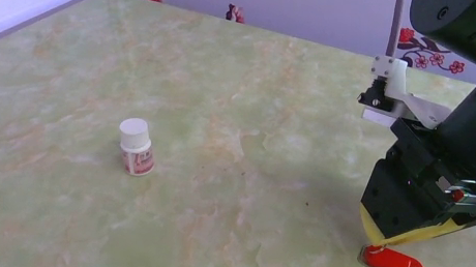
1. If a person has spotted the small white bottle near <135, 136>, is looking leftward in the picture the right advice for finding the red key near <387, 260>?
no
2. With pixel rows counted downward from the top edge, which has the larger row number, the small white bottle near <135, 136> or the red key near <387, 260>?
the red key
3. If the wrist turned the camera toward the red key near <387, 260>, would it be turning right or left?
right
4. If every pixel's y were replaced by height minus y, which side would the small white bottle near <135, 136> land on, left or right?
left
5. Trimming the picture strip by strip from its top, does the small white bottle near <135, 136> survive longer than the red key near <387, 260>?
no
